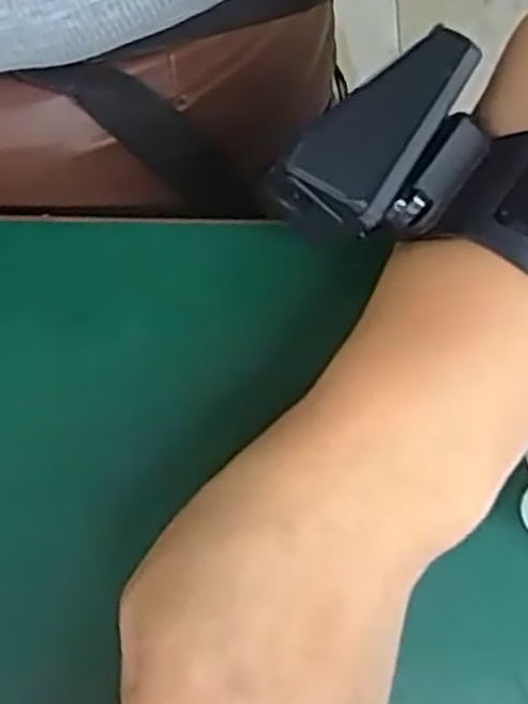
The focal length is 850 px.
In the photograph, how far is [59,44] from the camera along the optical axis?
0.730ft

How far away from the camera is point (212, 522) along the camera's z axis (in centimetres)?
20.5

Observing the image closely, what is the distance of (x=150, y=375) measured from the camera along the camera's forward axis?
26.7 cm

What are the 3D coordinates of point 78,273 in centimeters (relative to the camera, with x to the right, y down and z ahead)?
(-6.1, -2.7, 27.7)

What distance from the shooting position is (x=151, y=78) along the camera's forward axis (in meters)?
0.311

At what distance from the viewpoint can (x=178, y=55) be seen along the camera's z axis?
0.321m

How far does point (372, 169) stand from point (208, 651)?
0.124 m

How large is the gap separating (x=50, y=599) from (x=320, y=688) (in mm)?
92

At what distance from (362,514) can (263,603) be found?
1.20 inches

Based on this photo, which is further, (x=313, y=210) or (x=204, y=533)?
(x=313, y=210)

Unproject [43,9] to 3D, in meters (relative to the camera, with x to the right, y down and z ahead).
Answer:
(-0.057, -0.089, 0.209)

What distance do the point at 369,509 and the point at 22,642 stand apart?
0.112 metres

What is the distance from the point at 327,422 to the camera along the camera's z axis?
0.687 feet

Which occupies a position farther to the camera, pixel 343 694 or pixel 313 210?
pixel 313 210

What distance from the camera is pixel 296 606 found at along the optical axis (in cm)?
19.6

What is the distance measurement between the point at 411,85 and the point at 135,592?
0.495 feet

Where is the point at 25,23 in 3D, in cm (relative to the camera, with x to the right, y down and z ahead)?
(-6.3, -8.7, 21.3)

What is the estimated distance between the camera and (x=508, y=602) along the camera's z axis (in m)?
0.247

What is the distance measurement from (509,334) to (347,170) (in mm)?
59

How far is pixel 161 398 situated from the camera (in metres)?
0.264
